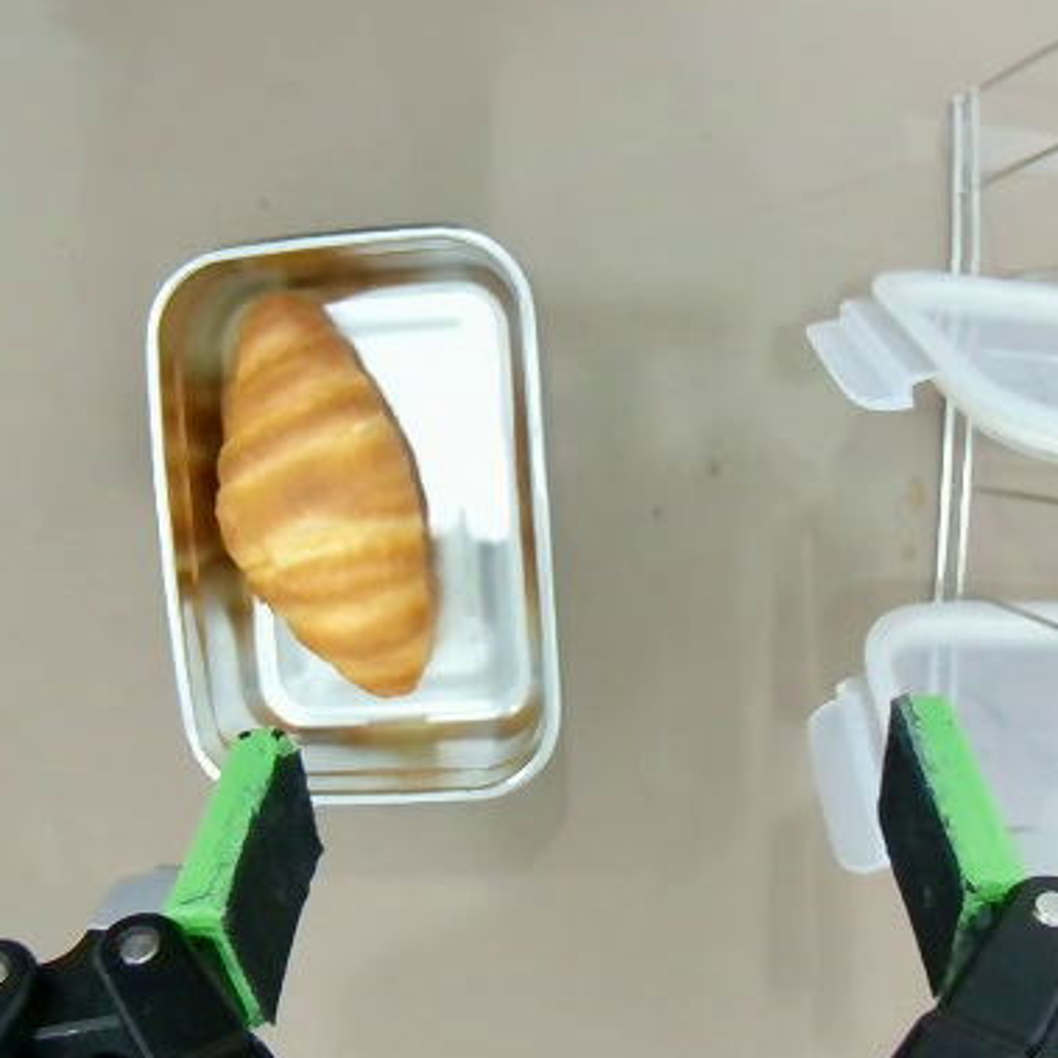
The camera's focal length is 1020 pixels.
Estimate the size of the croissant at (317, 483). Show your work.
Physical size ≈ 13.4 cm
Opposite edges: (293, 298), (343, 677)
Size in pixels = √((343 - 293)² + (677 - 298)²) = 382 px
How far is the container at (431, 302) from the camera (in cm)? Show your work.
Physical size ≈ 13.2 cm
Opposite edges: (161, 532), (545, 506)
Size in pixels = √((545 - 161)² + (532 - 506)²) = 385 px
Distance = focal length · physical size / size in pixels = 1020 · 13.2 / 385 = 35.0 cm
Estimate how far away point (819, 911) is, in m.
0.39
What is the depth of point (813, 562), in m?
0.37
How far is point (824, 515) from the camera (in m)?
0.37
